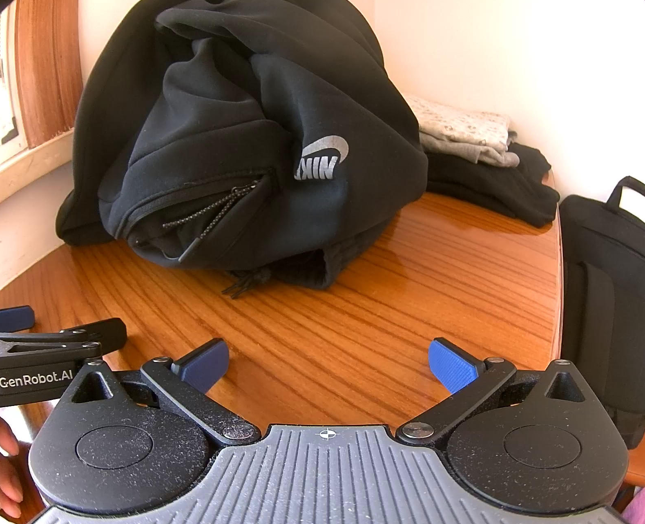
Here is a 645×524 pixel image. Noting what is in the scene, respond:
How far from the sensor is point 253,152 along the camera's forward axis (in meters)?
0.16

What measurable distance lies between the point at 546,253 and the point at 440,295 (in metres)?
0.15

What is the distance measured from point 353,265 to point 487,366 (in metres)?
0.16

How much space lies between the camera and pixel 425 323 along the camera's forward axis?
0.20 meters

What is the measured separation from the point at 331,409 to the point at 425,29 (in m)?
0.67

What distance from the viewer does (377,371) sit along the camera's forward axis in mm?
167

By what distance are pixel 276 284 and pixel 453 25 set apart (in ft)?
1.97

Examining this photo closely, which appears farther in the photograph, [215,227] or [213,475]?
[215,227]

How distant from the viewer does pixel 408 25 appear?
1.568 ft

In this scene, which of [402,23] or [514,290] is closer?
[514,290]

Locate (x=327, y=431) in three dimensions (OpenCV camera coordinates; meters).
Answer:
(0.001, 0.035, 0.056)

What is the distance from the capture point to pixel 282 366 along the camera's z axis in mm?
170

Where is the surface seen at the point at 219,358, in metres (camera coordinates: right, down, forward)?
(-0.043, 0.040, 0.117)

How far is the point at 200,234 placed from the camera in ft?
0.54

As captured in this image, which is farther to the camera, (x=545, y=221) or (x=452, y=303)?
(x=545, y=221)

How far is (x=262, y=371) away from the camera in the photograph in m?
0.17

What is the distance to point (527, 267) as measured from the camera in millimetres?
241

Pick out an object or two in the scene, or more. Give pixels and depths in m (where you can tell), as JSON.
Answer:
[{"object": "worktop", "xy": [362, 323], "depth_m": 0.195}, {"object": "black fabric bag", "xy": [603, 282]}, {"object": "silver-grey printed logo", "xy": [320, 160], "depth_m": 0.162}, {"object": "black hoodie", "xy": [241, 139], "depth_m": 0.153}]
